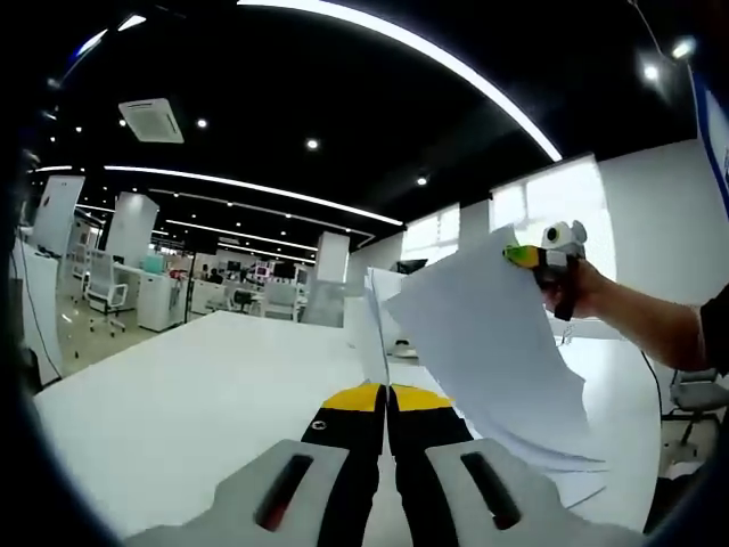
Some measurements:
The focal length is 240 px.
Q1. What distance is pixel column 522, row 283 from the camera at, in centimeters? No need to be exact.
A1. about 28 cm

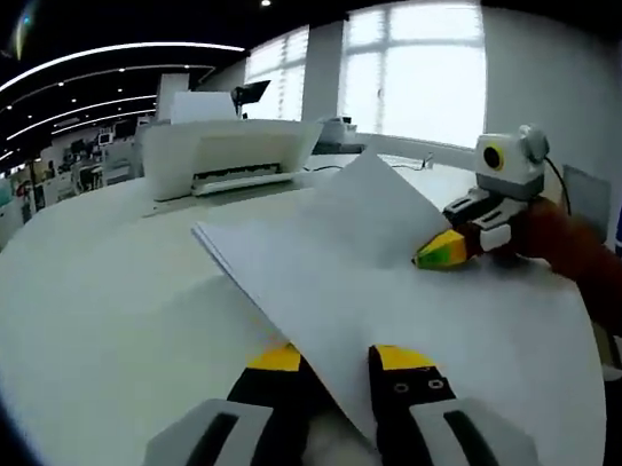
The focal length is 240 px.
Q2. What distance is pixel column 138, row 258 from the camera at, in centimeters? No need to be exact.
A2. about 21 cm

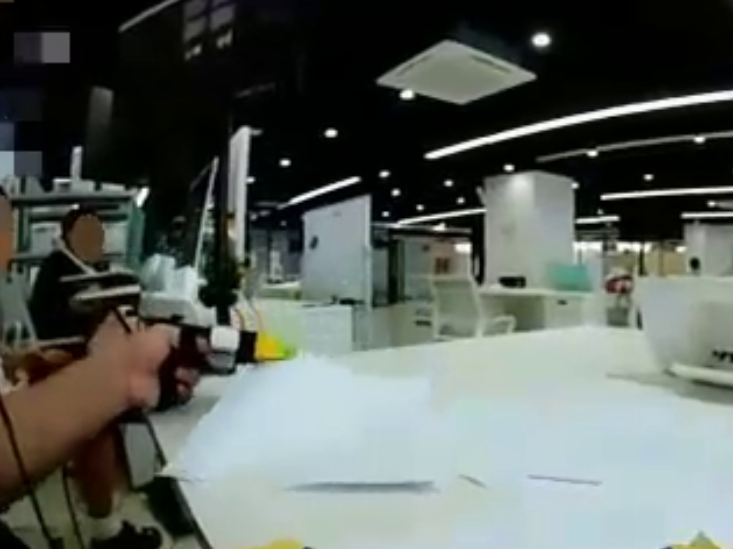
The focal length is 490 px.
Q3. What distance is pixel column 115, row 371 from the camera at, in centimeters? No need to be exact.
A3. about 46 cm

